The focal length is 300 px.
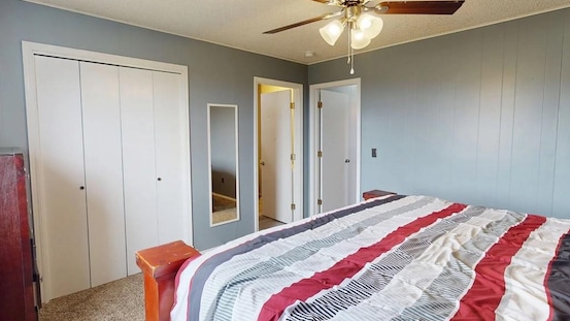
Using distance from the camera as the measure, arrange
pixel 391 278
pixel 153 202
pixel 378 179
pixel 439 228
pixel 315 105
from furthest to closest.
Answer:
pixel 315 105 → pixel 378 179 → pixel 153 202 → pixel 439 228 → pixel 391 278

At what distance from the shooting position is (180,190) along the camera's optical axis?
3.10m

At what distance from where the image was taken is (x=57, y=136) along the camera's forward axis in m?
2.38

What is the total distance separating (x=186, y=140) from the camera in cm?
304

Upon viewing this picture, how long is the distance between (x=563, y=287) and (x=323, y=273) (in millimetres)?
822

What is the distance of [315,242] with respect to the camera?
4.86 ft

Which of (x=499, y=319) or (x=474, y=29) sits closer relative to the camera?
(x=499, y=319)

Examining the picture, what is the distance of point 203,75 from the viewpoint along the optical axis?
124 inches

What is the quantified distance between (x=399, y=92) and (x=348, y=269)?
2.57 meters

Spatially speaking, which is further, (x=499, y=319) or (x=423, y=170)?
(x=423, y=170)

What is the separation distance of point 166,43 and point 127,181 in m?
1.32

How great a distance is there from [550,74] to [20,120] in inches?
159

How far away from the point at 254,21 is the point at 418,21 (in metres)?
1.41

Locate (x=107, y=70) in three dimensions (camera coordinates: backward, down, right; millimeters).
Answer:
(-2572, -754, -1484)

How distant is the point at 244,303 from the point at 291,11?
212 centimetres

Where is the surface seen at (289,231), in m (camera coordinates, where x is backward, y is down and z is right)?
(-1.61, 0.37, 0.02)

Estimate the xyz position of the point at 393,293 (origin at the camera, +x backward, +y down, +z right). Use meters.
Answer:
(-1.04, 0.45, 0.37)

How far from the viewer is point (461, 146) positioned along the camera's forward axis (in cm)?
286

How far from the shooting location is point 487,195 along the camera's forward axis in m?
2.74

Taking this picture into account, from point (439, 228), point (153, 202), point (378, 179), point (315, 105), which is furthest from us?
point (315, 105)

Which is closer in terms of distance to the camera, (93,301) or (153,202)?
(93,301)

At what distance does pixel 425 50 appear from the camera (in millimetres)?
3023

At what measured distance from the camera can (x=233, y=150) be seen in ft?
11.5
